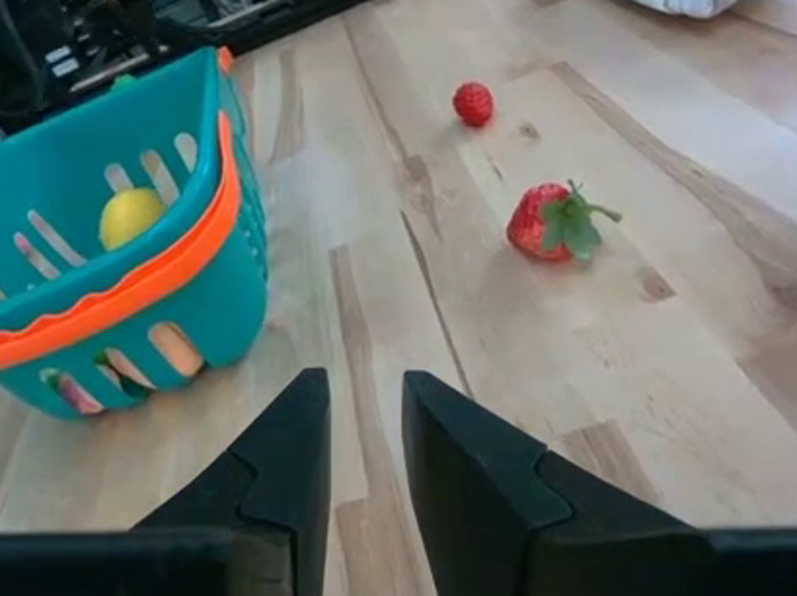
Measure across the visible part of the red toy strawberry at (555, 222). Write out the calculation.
Physical span ~ 3.6 cm
Opposite edges: (523, 200), (593, 249)
Apparent span = sqrt((593 - 523)**2 + (249 - 200)**2) = 85 px
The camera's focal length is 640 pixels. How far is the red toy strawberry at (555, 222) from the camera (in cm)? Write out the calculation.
Distance = focal length * physical span / apparent span = 640 * 3.6 / 85 = 27.1 cm
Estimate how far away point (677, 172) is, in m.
0.295
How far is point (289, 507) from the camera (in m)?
0.061
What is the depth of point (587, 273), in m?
0.269
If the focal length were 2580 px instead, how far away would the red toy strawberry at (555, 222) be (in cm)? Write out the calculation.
Distance = focal length * physical span / apparent span = 2580 * 3.6 / 85 = 109.3 cm
